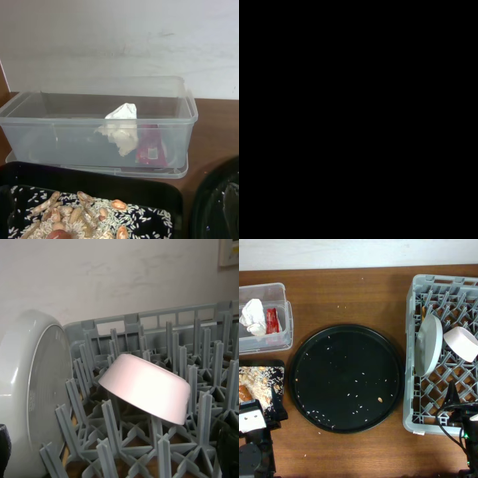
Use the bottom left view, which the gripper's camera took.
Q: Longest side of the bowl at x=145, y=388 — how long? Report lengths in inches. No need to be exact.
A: 4
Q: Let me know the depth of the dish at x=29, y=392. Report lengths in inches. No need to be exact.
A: 8
